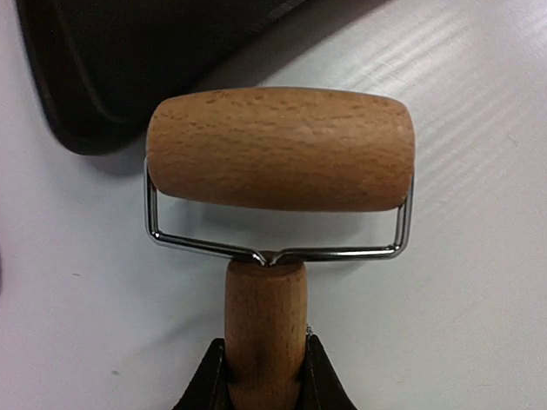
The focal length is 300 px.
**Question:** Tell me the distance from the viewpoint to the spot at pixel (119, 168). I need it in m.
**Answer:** The spot at pixel (119, 168) appears at a camera distance of 0.123 meters.

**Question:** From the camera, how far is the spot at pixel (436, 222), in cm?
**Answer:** The depth of the spot at pixel (436, 222) is 10.0 centimeters.

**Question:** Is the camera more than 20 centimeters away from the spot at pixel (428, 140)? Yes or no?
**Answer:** No.

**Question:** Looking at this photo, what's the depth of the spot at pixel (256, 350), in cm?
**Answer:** The spot at pixel (256, 350) is at a depth of 6.8 centimeters.

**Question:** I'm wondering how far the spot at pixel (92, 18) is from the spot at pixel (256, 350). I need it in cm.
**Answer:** A straight line from the spot at pixel (256, 350) to the spot at pixel (92, 18) would be 18.0 centimeters long.

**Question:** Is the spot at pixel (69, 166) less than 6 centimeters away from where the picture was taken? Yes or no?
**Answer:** No.

